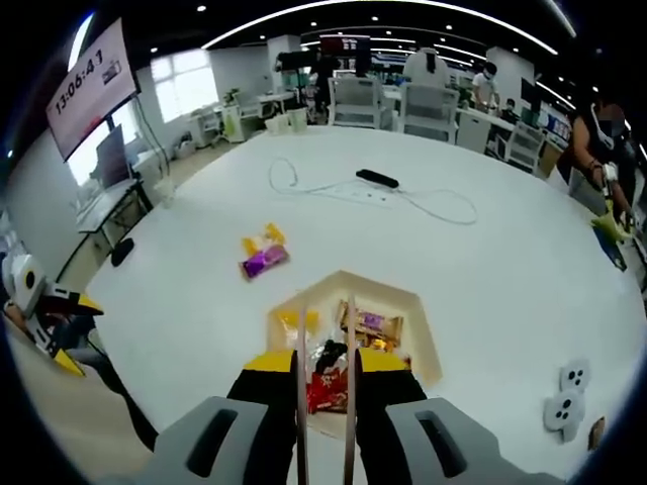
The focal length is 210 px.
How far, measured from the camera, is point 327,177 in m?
0.55

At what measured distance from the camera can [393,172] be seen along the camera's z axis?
1.796ft

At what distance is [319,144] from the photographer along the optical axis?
0.73m

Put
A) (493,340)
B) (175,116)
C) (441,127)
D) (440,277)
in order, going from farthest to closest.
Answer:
(175,116) → (441,127) → (440,277) → (493,340)

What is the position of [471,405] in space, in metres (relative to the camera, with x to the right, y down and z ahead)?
(0.184, 0.198, 0.168)

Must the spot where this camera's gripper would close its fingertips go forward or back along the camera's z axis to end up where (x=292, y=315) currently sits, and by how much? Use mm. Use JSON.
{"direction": "forward", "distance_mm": 133}

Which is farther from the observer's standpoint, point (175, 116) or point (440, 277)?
point (175, 116)

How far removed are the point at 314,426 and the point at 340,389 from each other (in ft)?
0.20

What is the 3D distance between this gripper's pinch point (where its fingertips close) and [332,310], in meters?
0.16

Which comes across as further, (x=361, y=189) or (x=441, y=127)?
(x=441, y=127)

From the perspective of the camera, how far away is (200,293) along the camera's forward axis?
12.62 inches

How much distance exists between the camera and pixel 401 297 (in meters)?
0.27

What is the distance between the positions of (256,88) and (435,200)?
6359 millimetres

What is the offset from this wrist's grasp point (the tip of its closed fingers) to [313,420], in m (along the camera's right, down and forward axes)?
(-0.026, 0.142, 0.061)

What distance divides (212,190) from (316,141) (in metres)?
0.43

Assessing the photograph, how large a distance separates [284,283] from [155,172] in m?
2.24

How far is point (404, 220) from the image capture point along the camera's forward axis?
0.41 metres

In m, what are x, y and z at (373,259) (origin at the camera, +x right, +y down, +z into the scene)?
(0.077, 0.015, 0.346)

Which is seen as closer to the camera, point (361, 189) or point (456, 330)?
point (456, 330)

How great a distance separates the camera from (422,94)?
118.8 centimetres

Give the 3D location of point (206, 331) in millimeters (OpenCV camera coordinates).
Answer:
(-182, 125, 272)

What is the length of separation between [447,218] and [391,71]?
5352mm

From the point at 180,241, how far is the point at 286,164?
395mm

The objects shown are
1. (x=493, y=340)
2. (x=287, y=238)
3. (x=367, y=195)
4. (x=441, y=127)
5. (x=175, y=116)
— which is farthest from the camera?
(x=175, y=116)

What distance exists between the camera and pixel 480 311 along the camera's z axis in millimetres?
257

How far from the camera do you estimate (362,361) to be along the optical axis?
94 mm

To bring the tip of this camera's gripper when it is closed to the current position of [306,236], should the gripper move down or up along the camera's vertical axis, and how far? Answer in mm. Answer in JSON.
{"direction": "up", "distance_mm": 79}
